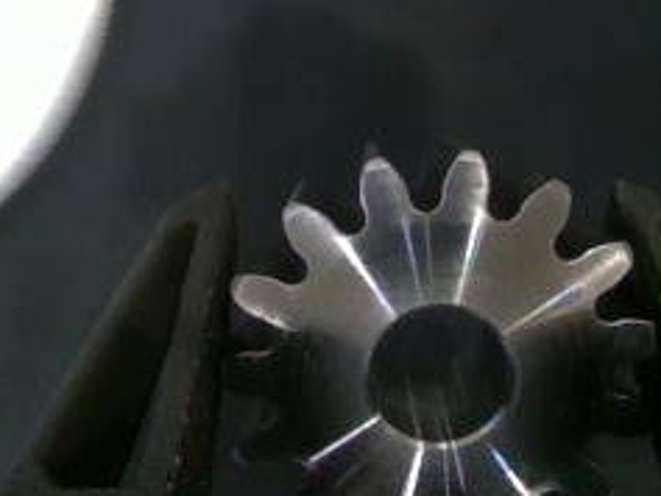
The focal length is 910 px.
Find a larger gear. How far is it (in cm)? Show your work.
Pixel: (464, 394)
Edge pixels: (252, 372), (639, 358)
Span in pixels = sqrt((639 - 252)^2 + (372 - 358)^2) = 387 px
True span ≈ 4.2 cm
Distance from the camera = focal length * true span / span in pixels = 910 * 4.2 / 387 = 9.9 cm
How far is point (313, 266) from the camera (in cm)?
9.8
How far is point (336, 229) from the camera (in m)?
0.10
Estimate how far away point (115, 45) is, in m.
0.18
